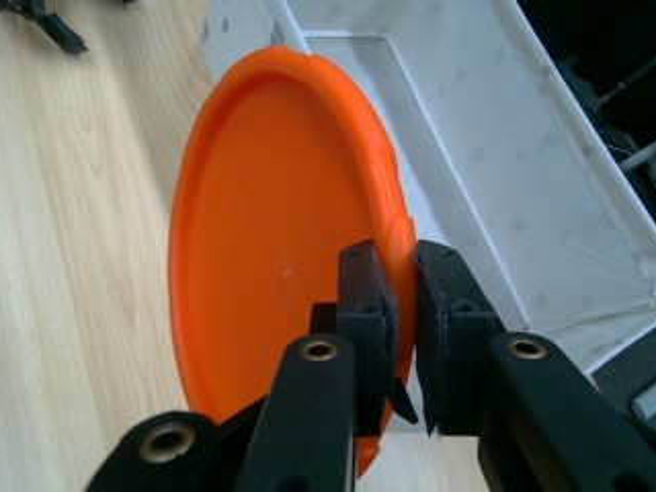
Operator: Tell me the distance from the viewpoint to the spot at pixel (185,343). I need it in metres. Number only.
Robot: 0.239
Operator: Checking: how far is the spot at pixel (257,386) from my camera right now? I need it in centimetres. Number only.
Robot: 20.1
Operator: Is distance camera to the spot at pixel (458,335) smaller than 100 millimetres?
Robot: yep
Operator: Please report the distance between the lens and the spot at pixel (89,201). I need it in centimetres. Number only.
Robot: 41.8
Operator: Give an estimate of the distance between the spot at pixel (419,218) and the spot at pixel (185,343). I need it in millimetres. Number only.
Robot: 355
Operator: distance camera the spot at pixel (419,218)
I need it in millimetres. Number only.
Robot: 530
